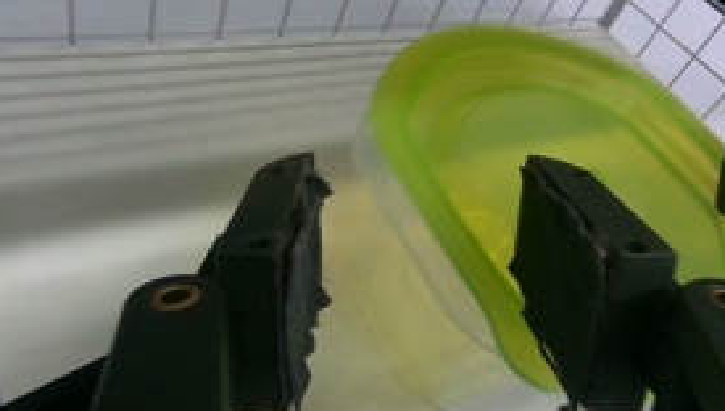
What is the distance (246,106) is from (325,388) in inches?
3.99

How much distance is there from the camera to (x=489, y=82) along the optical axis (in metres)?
0.14

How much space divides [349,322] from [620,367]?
0.09 m

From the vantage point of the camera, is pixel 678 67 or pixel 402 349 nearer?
pixel 402 349

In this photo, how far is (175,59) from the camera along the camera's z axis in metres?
0.20

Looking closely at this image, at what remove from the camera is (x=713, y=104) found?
34.0 cm

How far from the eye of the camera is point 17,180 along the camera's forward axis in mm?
154

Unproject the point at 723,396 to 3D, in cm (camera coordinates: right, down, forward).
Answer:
(3.5, 1.8, 5.5)

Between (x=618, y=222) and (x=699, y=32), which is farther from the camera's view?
(x=699, y=32)

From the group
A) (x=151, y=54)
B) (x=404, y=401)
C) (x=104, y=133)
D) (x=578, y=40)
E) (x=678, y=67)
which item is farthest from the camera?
(x=678, y=67)

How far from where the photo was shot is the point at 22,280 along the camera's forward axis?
0.14m

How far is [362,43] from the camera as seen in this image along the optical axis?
0.24 m

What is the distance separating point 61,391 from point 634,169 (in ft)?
0.48

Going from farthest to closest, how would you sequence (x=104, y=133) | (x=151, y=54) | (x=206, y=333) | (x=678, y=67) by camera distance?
(x=678, y=67)
(x=151, y=54)
(x=104, y=133)
(x=206, y=333)

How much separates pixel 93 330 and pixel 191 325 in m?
0.08

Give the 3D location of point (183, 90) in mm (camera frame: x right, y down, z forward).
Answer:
(-61, -39, 194)

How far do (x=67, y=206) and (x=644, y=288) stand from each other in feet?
0.47

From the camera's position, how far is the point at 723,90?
14.10 inches

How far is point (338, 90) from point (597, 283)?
0.16 metres

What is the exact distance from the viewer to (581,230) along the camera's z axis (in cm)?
7.7

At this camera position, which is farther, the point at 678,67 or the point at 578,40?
the point at 678,67

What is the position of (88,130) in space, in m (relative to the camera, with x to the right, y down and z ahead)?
(-0.082, -0.023, 0.171)

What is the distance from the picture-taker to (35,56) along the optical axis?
0.18 metres
